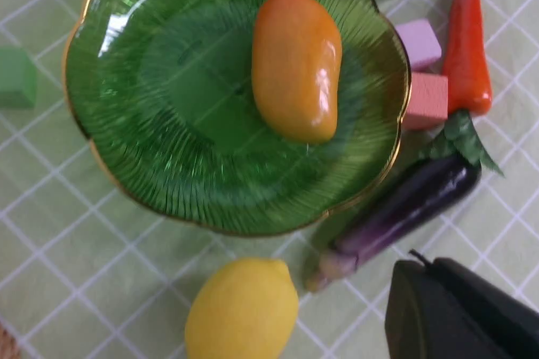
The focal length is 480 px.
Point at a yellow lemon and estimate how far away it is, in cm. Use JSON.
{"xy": [244, 309], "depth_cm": 29.3}
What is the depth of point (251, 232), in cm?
32.0
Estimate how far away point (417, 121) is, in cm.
38.3
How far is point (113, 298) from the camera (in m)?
0.339
